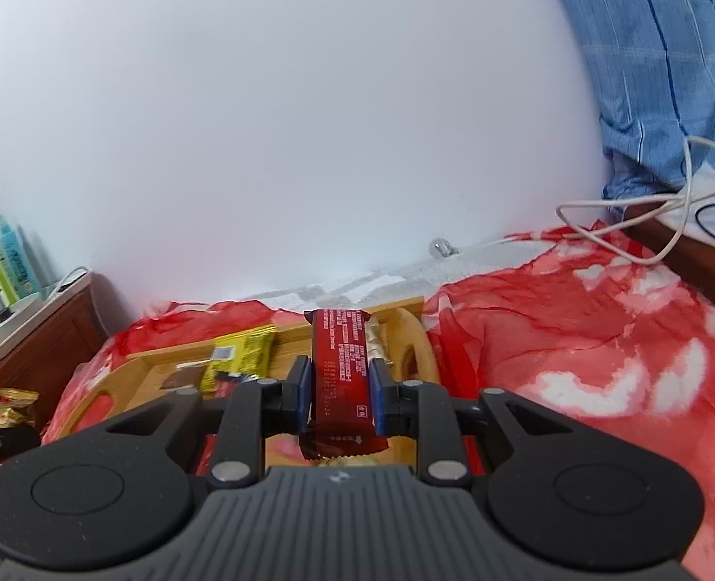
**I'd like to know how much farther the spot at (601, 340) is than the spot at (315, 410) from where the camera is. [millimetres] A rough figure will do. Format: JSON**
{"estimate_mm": 153}

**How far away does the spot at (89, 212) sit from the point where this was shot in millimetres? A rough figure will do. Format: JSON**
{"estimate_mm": 565}

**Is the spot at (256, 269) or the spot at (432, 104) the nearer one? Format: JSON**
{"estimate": "spot at (432, 104)"}

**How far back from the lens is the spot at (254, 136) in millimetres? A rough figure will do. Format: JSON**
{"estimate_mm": 507}

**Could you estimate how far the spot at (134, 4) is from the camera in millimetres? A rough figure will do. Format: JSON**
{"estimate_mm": 389}

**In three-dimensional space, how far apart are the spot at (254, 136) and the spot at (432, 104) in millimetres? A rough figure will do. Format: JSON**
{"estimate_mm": 267}

